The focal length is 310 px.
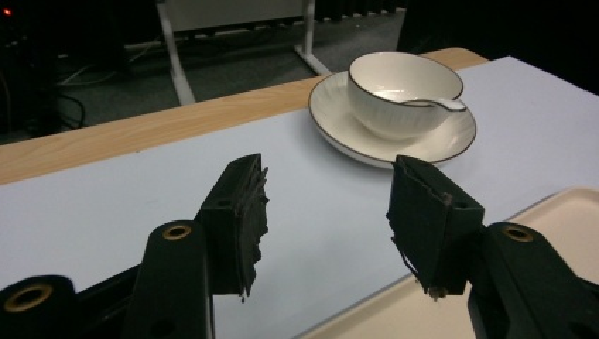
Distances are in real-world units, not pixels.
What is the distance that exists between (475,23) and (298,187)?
3.962 feet

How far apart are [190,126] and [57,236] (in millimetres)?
185

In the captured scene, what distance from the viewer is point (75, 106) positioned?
1.456m

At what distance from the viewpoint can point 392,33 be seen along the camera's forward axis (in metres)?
2.265

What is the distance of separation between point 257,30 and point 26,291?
7.755ft

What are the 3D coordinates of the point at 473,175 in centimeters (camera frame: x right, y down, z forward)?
(18.0, 0.6, 31.5)

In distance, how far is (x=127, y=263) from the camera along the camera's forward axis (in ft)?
0.756

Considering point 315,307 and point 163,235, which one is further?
point 315,307

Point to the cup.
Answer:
(396, 98)

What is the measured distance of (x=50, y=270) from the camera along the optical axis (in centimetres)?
22.4

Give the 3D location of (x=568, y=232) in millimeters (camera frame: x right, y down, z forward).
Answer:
(236, 55, 266)

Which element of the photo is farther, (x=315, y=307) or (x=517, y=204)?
(x=517, y=204)

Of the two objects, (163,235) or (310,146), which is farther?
(310,146)

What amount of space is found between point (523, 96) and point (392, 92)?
22.3cm

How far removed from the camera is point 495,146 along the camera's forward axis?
351mm

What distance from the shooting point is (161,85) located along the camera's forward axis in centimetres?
162.6

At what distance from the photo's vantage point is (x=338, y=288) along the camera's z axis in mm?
224

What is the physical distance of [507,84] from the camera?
1.503ft
